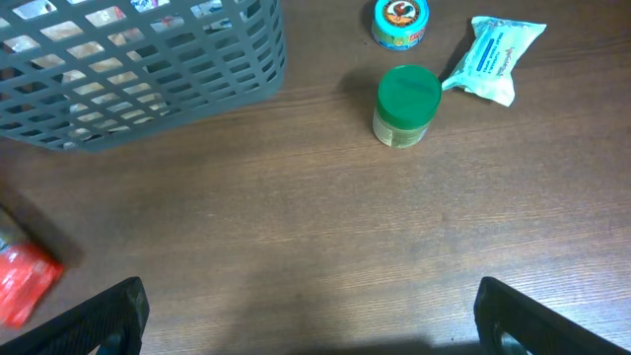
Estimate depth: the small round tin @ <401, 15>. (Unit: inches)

16.7in.

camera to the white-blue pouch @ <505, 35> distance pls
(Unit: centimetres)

39.7cm.

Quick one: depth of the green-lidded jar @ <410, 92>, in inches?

13.2in.

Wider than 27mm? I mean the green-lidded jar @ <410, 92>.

Yep.

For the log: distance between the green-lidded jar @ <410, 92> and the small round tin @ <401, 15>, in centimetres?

15.6cm.

